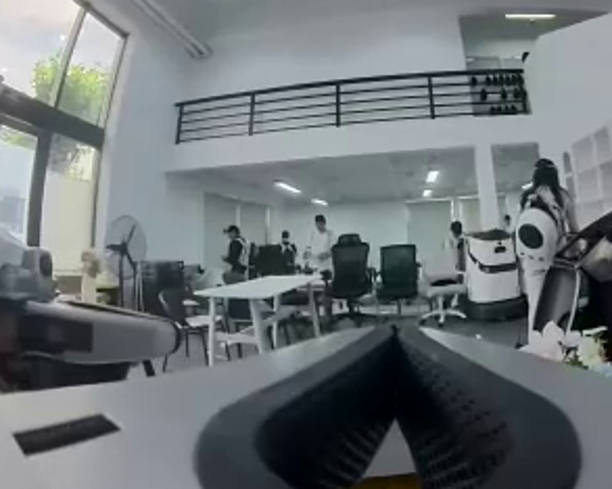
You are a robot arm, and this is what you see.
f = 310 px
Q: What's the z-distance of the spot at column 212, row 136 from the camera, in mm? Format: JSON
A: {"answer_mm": 5280}
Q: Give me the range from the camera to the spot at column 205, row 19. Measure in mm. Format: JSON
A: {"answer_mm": 5252}
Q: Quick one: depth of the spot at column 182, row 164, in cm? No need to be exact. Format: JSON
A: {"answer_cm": 534}
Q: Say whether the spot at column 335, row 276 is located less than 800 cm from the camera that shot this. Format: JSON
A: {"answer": true}
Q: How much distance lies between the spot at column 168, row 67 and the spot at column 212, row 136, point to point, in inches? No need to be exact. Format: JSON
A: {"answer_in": 58}
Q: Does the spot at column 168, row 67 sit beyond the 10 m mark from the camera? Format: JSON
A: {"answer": false}
